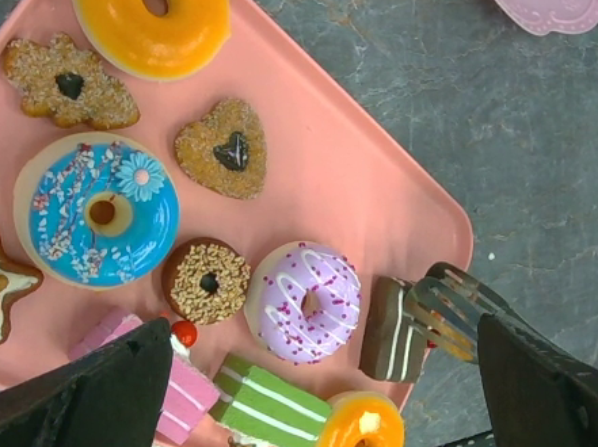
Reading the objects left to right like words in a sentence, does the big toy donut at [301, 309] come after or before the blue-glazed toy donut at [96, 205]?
after
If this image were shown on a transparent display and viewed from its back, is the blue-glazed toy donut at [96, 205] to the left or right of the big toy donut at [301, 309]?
right
